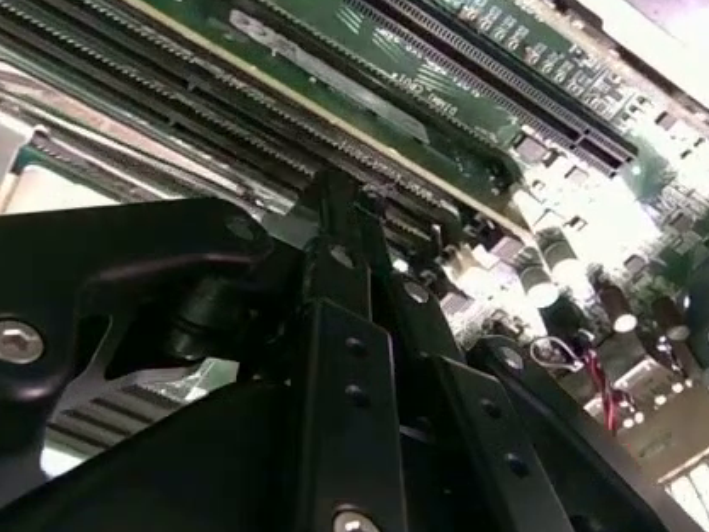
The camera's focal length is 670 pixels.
> How far does the point at (544, 84) lie from the point of view of this shot in cm? Roughly is fine. Tell me briefly.
The camera sees the point at (544, 84) at a depth of 15 centimeters.
> How far does the point at (65, 45) lie from the point of view of this shot in cm? Roughly is fine. Tell me briefly.
The camera sees the point at (65, 45) at a depth of 14 centimeters.
> How far does the point at (128, 70) lie from the point of view of this shot in cm? Roughly is fine. Tell me briefly.
The camera sees the point at (128, 70) at a depth of 15 centimeters.
> How far does the point at (140, 206) lie from the point of view of this shot in cm? Roughly is fine. Tell me briefly.
The camera sees the point at (140, 206) at a depth of 10 centimeters.
> How far does the point at (594, 186) lie from the point of view of this shot in cm? Roughly is fine. Tell me briefly.
The camera sees the point at (594, 186) at a depth of 17 centimeters.
> How far does the point at (90, 7) lie from the point of view of this shot in cm? Roughly is fine. Tell me briefly.
The camera sees the point at (90, 7) at a depth of 14 centimeters.
> From the camera, how far is the point at (563, 124) in cm? Roughly is fine. Tell me briefly.
The distance from the camera to the point at (563, 124) is 15 centimeters.
> If you stretched a string from the point at (140, 206) straight to the point at (544, 84), how long would it be in cm? Roughly is fine. Tell me briefly.
The point at (140, 206) and the point at (544, 84) are 9 centimeters apart.
